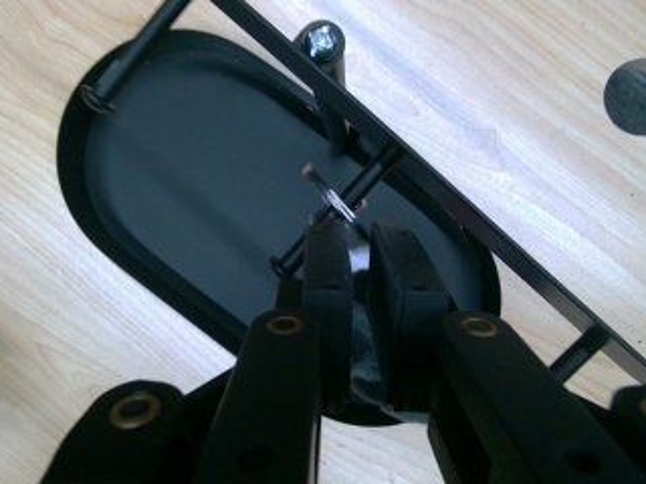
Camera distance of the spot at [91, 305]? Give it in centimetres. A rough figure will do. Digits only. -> 30
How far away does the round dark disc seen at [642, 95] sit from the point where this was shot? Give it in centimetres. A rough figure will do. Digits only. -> 28
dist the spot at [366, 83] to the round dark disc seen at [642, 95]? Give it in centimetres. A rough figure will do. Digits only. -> 18
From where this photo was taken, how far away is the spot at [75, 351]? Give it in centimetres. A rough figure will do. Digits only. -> 30
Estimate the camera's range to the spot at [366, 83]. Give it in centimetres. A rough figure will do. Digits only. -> 29
